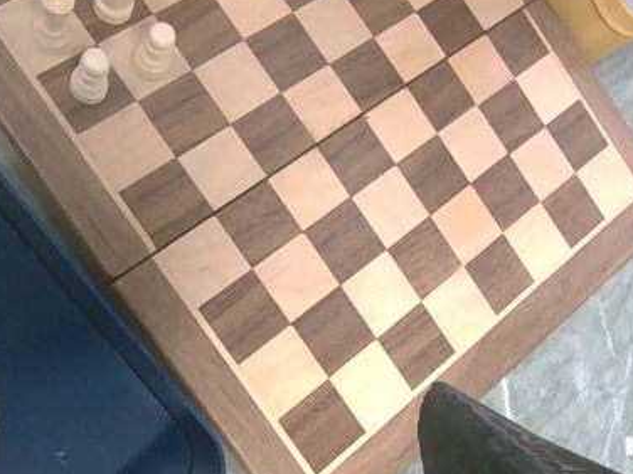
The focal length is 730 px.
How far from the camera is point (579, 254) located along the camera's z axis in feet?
1.306

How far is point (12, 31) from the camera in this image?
11.76 inches

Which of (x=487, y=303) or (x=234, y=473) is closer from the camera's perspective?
(x=234, y=473)

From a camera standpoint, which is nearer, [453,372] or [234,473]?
[234,473]

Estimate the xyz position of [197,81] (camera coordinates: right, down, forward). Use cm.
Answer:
(-5.4, -6.9, 32.9)

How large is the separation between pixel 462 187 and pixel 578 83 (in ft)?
0.339

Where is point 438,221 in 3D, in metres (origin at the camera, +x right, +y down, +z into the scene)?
(0.058, -0.007, 0.365)

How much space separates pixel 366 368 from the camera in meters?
0.331

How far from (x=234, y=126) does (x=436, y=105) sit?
10.9 cm

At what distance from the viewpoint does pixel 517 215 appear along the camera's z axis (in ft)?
1.267

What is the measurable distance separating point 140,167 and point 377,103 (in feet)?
0.406

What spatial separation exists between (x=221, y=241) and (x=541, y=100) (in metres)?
0.199

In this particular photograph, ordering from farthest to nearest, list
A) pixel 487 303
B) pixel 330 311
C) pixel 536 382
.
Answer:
pixel 536 382, pixel 487 303, pixel 330 311

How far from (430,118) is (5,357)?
23.1 centimetres

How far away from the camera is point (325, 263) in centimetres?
33.4

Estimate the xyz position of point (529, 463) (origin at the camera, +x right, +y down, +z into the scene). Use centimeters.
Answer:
(2.8, 3.0, 9.7)

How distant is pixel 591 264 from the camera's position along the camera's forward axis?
1.313 feet

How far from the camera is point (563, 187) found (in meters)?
0.403

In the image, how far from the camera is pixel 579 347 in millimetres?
417

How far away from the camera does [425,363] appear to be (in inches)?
13.57

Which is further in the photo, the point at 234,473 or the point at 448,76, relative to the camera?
the point at 448,76

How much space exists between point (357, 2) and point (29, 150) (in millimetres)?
179

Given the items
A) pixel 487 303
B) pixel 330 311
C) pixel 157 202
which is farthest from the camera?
pixel 487 303
